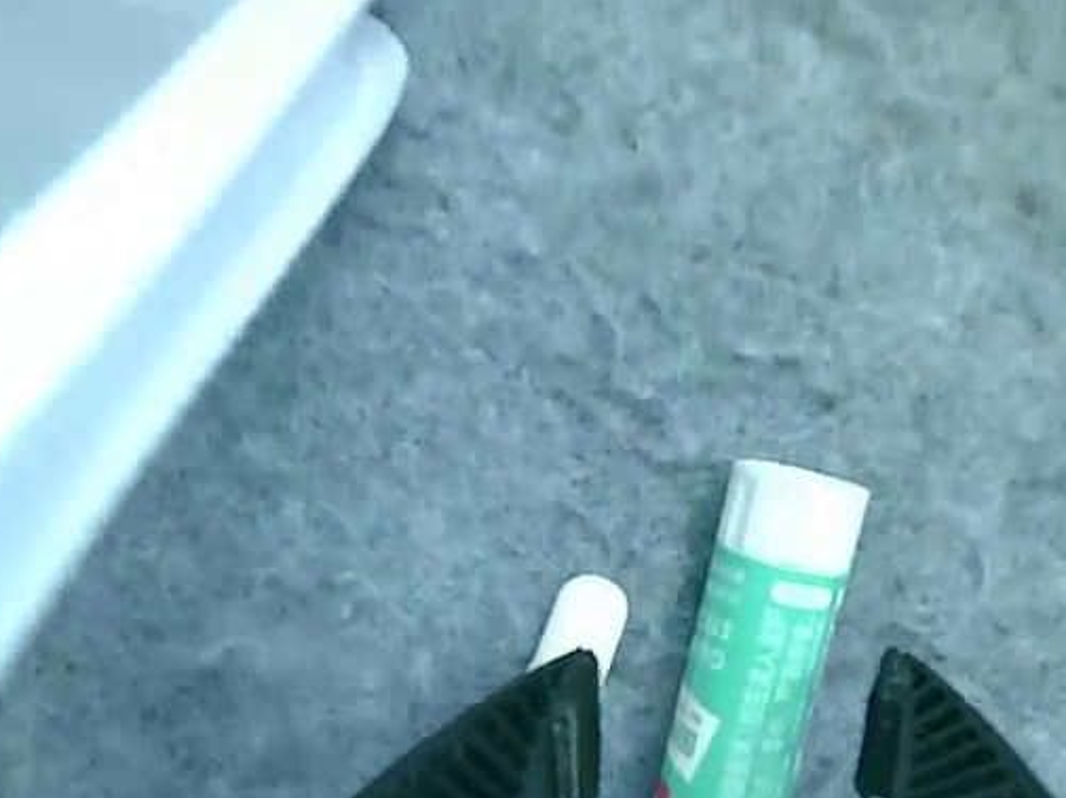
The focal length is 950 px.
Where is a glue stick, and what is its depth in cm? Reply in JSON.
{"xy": [792, 520], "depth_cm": 13.0}
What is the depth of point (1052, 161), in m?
0.142
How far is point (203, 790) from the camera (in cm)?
15.4
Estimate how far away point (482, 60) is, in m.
0.142
